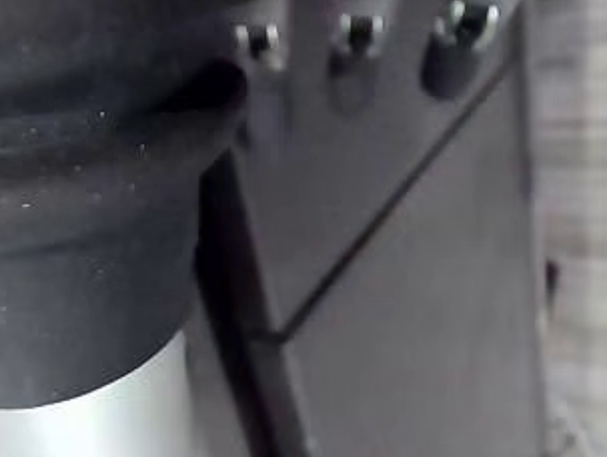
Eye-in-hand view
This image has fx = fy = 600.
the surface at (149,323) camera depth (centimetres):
7
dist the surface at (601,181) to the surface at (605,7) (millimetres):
194
